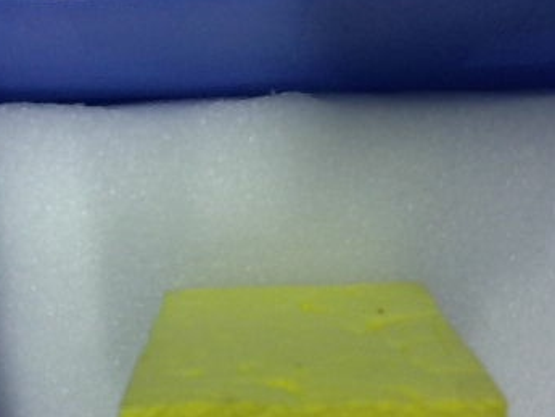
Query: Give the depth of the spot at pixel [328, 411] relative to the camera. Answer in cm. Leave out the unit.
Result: 11.2
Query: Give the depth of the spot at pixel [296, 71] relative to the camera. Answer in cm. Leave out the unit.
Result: 16.4
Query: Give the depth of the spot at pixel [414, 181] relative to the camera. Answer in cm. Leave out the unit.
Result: 17.3
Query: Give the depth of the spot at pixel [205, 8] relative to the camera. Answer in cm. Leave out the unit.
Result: 13.7
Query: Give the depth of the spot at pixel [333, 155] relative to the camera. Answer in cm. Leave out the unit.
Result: 17.2
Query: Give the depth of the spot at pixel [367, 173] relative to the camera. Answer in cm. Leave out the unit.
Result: 17.3
